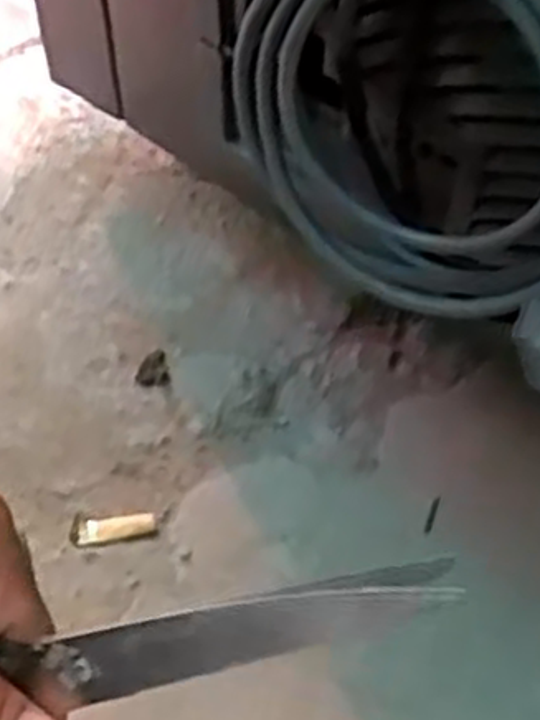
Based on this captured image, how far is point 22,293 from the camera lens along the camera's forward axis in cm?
62.7

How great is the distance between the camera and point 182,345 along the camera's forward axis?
61.3cm

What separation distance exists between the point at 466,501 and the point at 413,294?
15.6 cm

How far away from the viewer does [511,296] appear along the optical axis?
0.414 m

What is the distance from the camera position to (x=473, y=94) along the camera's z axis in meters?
0.432

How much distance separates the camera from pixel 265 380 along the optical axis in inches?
23.95

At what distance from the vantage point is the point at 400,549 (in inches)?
21.77

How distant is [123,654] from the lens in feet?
0.820

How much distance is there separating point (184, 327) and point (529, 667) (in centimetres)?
23.9

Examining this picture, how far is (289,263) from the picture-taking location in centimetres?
64.8

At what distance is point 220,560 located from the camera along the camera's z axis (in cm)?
54.5

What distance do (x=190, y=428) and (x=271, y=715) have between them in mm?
149

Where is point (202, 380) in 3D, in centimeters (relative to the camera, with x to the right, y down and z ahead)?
(-3.5, 1.0, 60.3)

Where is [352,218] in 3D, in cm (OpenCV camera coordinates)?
(3.0, -5.2, 43.8)

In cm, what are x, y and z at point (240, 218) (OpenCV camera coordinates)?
(-1.7, -7.8, 65.6)
